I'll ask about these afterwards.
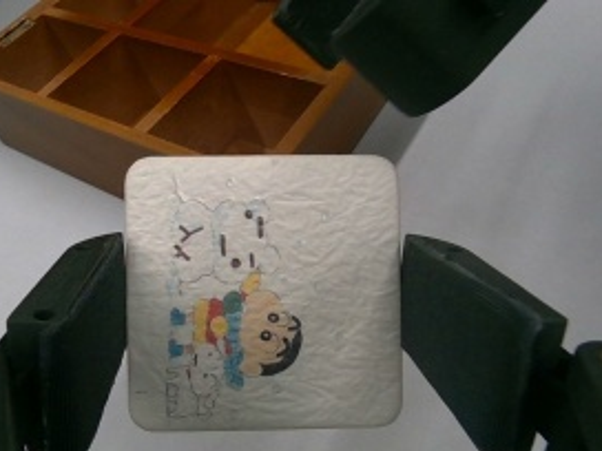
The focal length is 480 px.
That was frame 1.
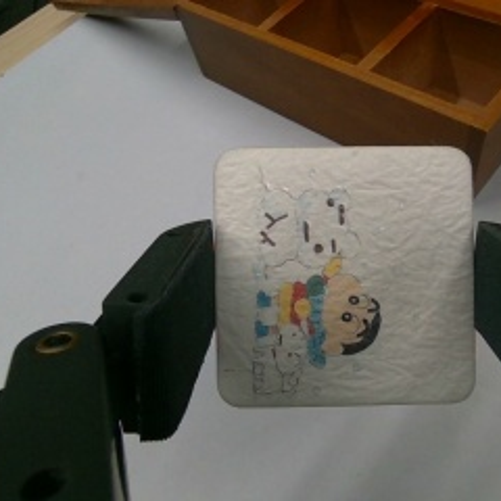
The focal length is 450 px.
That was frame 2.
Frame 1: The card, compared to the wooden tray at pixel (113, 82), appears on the right side in the image.
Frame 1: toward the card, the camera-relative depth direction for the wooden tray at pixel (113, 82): closer
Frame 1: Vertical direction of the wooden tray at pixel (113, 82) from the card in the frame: up
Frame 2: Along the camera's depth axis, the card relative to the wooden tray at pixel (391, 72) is closer.
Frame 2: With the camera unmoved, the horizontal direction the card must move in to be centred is left.
